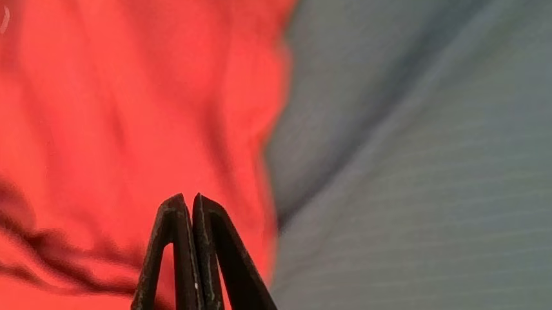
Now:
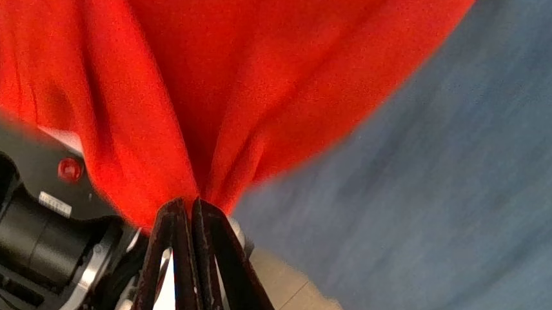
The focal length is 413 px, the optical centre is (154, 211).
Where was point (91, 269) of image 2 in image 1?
out of view
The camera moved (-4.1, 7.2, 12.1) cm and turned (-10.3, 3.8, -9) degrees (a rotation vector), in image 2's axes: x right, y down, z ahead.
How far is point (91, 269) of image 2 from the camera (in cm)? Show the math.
Match in image 1: out of view, so can't triangulate
Depth ≈ 50.1 cm
